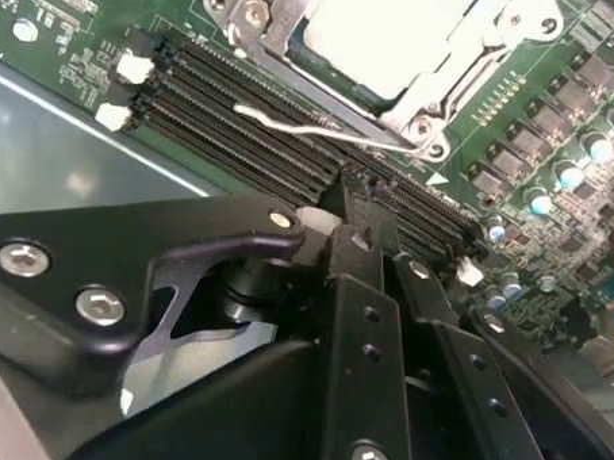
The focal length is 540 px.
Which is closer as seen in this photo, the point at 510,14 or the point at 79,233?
the point at 79,233

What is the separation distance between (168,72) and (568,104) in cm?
13.8

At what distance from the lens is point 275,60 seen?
18.5cm

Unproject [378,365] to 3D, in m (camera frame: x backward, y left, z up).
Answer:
(-0.080, -0.011, -0.020)

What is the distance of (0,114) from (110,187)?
0.149 feet

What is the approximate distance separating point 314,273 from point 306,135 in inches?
3.88

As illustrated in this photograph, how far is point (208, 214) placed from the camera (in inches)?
3.93

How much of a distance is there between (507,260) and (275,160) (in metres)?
0.109

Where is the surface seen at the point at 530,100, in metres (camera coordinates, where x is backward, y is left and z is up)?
(-0.188, -0.079, 0.046)

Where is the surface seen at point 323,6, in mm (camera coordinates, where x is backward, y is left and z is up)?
(-169, -5, 70)

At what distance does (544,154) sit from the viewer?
200 mm

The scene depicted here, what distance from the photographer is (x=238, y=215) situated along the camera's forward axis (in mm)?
104

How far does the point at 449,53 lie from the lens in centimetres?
17.5

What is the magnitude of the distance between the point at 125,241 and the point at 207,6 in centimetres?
12.1

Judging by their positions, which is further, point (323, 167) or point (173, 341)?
point (323, 167)

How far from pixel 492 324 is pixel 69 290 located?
0.282 ft

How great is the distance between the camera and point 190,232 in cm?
9.3

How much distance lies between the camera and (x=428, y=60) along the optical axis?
177 mm

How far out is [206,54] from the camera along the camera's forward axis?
0.185 meters

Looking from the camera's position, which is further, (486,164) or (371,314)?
(486,164)

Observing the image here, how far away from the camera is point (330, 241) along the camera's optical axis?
0.117 m

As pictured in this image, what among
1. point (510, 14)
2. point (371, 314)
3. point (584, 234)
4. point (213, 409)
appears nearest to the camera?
point (213, 409)

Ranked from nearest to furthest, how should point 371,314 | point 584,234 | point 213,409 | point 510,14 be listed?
1. point 213,409
2. point 371,314
3. point 510,14
4. point 584,234
